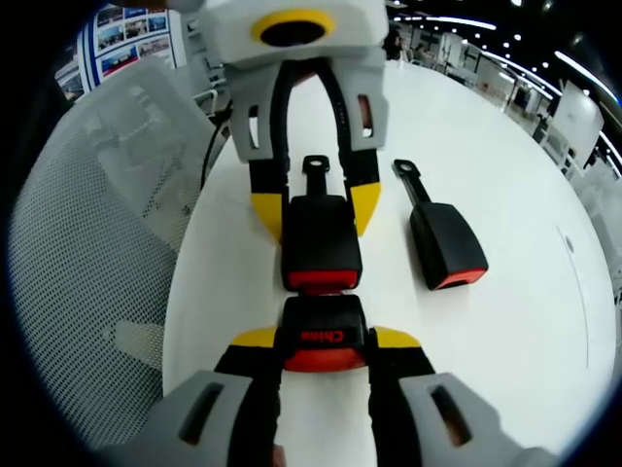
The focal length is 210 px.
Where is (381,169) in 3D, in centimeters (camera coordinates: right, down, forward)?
(7.3, -7.7, 21.7)

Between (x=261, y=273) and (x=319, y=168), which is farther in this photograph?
(x=319, y=168)

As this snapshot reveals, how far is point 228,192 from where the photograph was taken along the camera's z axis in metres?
0.200

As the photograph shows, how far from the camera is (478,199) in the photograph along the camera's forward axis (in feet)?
0.648

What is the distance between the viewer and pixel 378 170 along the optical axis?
12.6 centimetres

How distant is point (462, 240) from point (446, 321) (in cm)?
6.3

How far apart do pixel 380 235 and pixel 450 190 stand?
0.123m

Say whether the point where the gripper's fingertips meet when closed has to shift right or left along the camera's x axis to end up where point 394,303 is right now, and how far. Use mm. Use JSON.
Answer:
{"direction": "right", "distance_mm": 52}

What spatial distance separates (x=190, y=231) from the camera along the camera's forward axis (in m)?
0.174

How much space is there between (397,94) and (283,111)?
46.9 centimetres

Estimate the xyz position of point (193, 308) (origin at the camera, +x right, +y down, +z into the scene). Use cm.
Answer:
(-9.6, 5.5, 13.3)

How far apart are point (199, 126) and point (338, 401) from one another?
339mm

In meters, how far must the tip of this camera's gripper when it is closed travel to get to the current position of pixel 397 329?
0.051

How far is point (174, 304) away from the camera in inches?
5.27

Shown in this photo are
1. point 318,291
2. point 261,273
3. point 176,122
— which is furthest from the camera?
point 176,122

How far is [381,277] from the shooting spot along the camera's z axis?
0.148 meters

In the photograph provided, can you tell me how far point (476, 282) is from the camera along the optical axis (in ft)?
0.462

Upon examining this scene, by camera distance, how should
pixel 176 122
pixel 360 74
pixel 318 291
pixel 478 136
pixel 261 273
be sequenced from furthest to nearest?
pixel 478 136, pixel 176 122, pixel 261 273, pixel 318 291, pixel 360 74

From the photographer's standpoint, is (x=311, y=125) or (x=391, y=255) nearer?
(x=391, y=255)

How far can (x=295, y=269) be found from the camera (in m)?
0.119

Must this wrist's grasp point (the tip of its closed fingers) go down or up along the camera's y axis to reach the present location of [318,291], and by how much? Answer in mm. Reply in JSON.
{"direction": "up", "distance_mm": 27}

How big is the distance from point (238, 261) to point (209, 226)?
0.053 metres

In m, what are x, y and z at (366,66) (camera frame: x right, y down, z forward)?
(0.028, -0.096, 0.083)

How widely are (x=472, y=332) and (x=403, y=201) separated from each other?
0.456 feet

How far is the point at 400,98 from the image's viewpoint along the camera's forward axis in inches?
15.03

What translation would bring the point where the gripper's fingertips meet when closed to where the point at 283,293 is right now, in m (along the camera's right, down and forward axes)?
(-0.028, -0.022, 0.017)

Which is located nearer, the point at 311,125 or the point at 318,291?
the point at 318,291
